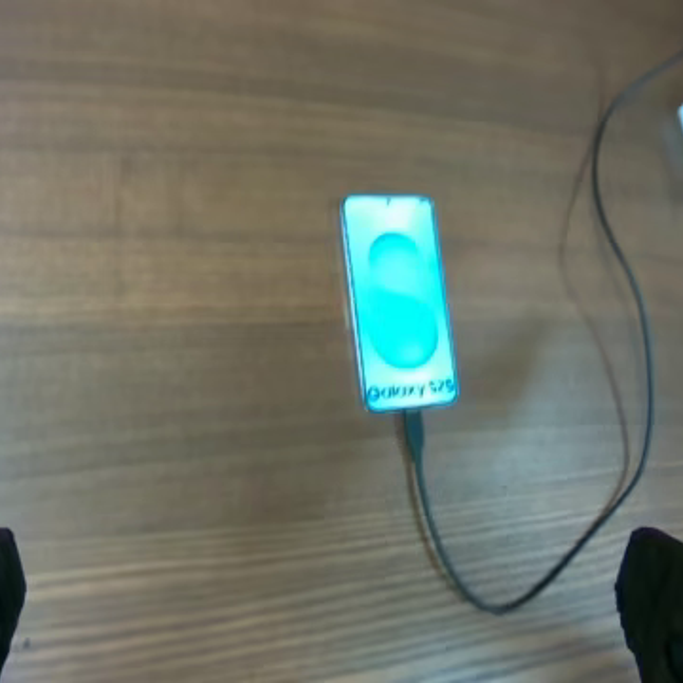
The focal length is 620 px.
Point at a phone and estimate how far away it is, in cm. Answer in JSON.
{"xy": [389, 228], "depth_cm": 42.1}
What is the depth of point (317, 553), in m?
0.38
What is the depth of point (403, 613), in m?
0.39
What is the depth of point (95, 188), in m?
0.36
